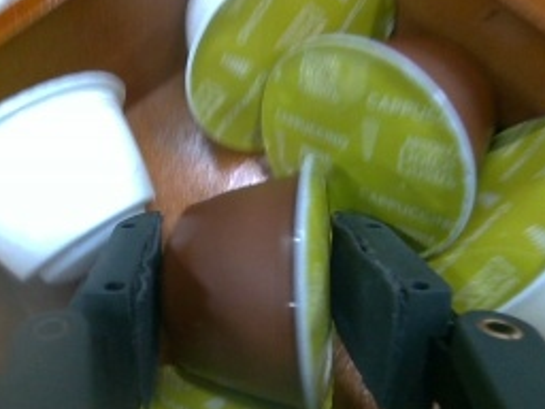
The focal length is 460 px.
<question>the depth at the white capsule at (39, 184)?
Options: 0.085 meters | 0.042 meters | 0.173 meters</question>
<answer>0.085 meters</answer>
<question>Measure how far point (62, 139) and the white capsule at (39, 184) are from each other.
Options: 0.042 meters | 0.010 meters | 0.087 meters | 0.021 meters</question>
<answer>0.010 meters</answer>
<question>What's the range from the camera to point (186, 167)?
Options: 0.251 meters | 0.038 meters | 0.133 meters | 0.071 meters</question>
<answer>0.133 meters</answer>
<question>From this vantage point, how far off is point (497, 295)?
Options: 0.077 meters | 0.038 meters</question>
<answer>0.077 meters</answer>
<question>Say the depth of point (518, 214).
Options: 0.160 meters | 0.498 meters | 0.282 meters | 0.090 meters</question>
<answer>0.090 meters</answer>
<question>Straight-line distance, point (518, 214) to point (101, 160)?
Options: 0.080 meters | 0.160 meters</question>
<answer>0.080 meters</answer>
